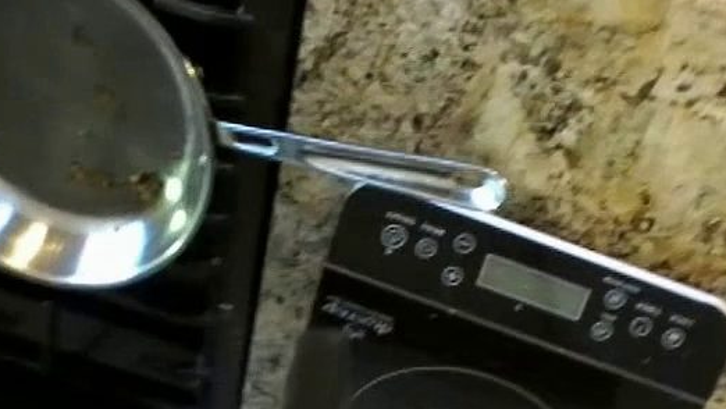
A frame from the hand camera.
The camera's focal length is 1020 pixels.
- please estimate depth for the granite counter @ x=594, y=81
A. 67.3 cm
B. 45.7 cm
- A.
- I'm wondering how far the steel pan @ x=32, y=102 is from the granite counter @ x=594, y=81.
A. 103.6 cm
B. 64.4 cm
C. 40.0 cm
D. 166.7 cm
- C.
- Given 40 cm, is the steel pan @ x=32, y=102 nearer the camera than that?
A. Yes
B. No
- B.
